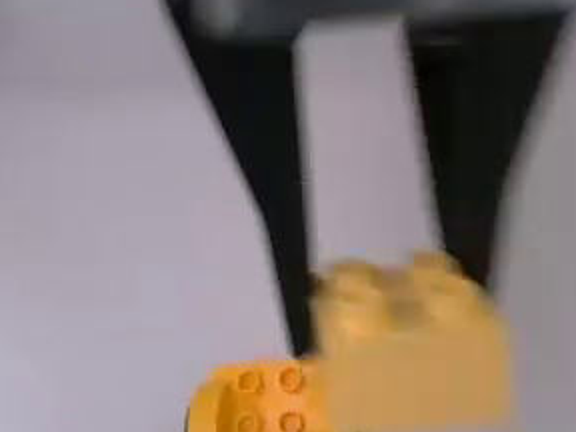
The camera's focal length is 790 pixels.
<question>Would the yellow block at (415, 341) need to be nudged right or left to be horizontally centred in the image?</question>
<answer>left</answer>
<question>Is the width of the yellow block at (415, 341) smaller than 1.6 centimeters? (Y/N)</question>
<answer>N</answer>
